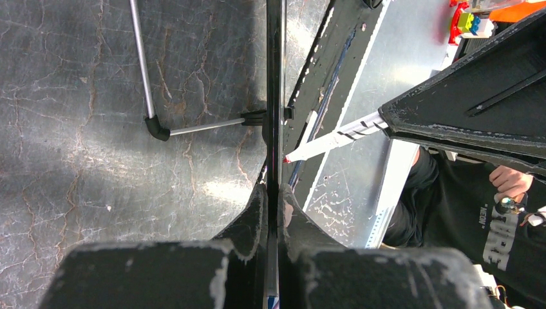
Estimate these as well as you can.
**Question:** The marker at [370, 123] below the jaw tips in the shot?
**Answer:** no

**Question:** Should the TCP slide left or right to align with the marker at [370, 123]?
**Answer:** right

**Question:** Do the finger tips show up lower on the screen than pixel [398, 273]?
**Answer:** no

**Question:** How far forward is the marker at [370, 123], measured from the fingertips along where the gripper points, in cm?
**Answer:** 2.3cm

